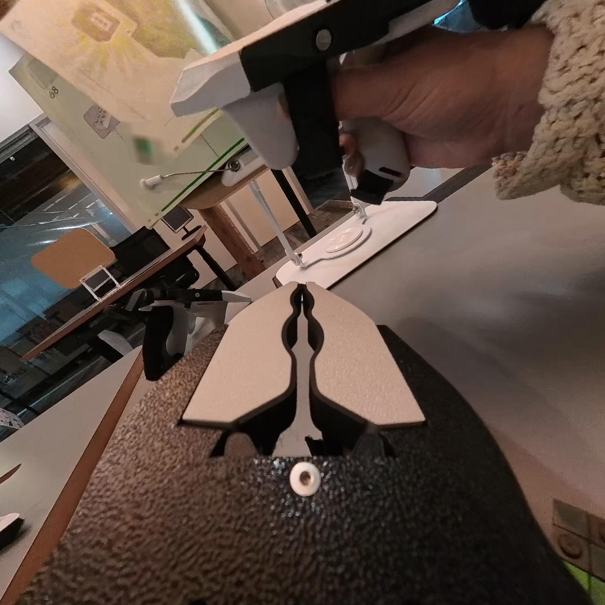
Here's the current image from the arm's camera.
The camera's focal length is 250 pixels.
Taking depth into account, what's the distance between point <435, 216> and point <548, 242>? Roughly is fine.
14 cm

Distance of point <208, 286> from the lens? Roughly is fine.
369 cm

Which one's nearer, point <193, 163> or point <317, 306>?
point <317, 306>

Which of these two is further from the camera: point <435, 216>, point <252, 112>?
point <435, 216>

